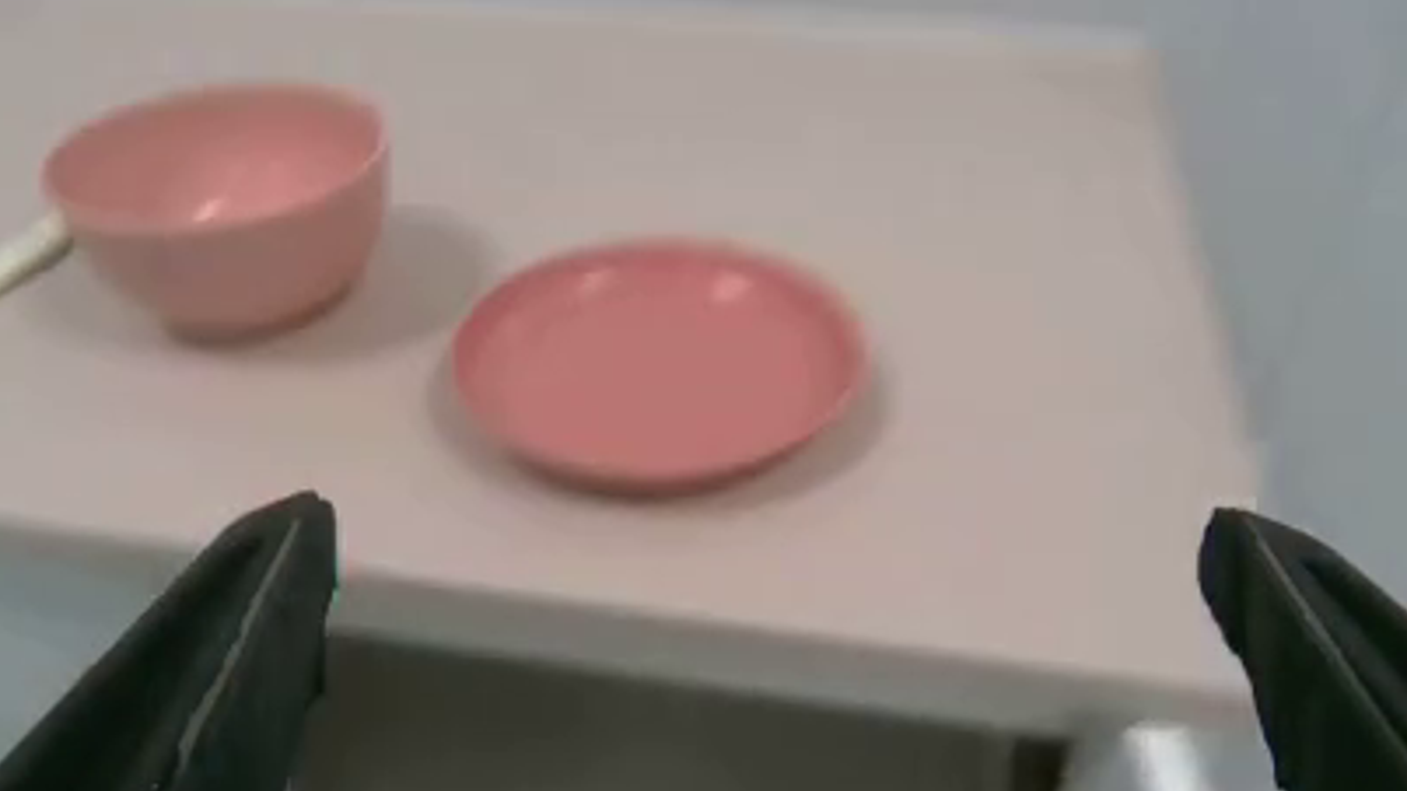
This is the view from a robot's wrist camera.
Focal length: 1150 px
For a 23cm opening, is the pink bowl located at (218, 183) narrow enough? True or false? true
How distant is the pink plate located at (663, 358) from the pink bowl located at (218, 183)? In centimetres, please. approximately 24.5cm
